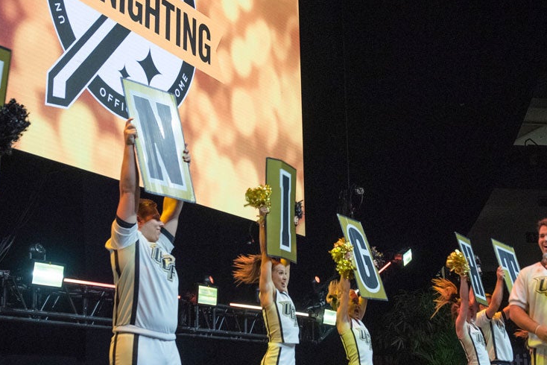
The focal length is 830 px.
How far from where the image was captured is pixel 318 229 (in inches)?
370

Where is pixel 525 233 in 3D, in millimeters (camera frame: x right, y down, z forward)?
(5471, 1107, 17922)

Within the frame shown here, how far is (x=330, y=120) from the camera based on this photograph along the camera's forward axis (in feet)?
32.9

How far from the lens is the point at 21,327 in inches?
255

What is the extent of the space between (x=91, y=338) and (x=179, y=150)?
11.1 ft

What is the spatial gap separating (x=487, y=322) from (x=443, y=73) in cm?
411

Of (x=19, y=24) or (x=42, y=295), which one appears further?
(x=42, y=295)

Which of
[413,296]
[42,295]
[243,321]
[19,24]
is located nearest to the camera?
[19,24]

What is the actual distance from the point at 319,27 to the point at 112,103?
455cm

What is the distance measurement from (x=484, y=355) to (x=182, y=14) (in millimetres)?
3848

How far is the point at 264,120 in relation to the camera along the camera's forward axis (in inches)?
298

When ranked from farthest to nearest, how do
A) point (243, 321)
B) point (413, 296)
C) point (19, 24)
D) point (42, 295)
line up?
point (413, 296) → point (243, 321) → point (42, 295) → point (19, 24)

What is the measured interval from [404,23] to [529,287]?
6615 mm

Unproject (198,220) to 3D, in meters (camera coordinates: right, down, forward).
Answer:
(-0.72, 0.37, 8.04)

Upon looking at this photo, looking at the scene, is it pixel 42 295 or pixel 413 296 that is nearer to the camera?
pixel 42 295

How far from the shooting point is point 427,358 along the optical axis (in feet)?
33.5

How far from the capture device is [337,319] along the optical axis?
249 inches

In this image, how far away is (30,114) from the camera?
5.34 metres

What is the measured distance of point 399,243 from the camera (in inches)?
401

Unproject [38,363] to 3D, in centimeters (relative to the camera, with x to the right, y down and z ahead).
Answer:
(-183, 141, 656)

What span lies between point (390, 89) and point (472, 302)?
3.79 metres

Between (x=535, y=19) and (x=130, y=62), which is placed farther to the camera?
(x=535, y=19)

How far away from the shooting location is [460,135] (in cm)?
1052
